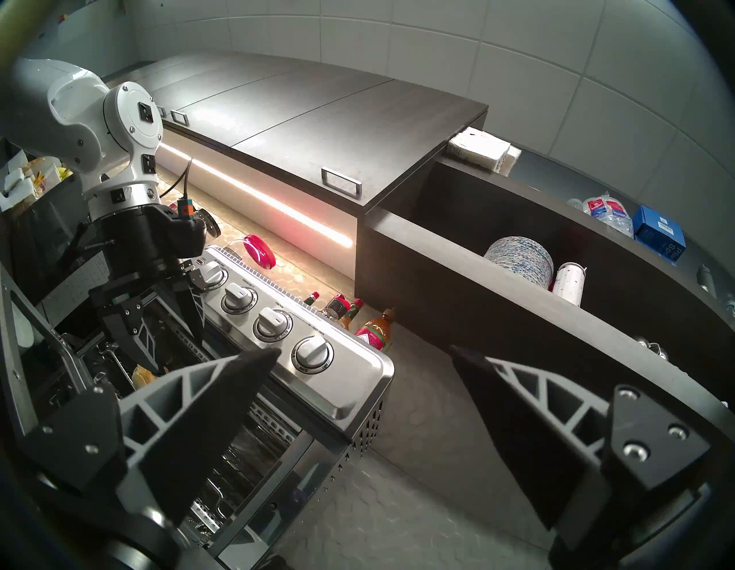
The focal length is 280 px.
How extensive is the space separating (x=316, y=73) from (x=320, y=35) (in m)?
1.14

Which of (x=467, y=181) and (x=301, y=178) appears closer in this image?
(x=301, y=178)

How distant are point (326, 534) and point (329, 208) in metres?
0.70

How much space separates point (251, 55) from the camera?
150.3 centimetres

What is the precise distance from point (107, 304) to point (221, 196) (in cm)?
100.1

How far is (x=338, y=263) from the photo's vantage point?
87.7 cm

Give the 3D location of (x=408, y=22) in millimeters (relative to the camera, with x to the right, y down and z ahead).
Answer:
(283, -1606, 1505)

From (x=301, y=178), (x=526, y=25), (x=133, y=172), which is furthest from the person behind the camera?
(x=526, y=25)

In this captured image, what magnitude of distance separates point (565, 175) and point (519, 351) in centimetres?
147.5

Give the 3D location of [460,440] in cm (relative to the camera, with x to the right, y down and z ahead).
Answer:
(22.6, 37.5, 61.0)

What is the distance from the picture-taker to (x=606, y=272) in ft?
2.29

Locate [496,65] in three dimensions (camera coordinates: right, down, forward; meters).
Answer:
(0.769, -1.233, 1.409)

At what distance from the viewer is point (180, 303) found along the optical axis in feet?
1.10

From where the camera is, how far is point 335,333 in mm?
363

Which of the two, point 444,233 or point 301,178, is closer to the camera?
point 301,178

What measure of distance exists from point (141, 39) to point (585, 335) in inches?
231.44

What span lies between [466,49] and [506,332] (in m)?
1.74

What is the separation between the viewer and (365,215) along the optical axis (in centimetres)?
61.6

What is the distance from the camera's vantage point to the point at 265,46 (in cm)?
220.5

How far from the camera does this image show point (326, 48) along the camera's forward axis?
76.23 inches

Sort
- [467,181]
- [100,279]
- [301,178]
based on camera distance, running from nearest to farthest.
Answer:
[100,279] → [301,178] → [467,181]

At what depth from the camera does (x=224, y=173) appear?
0.93 metres
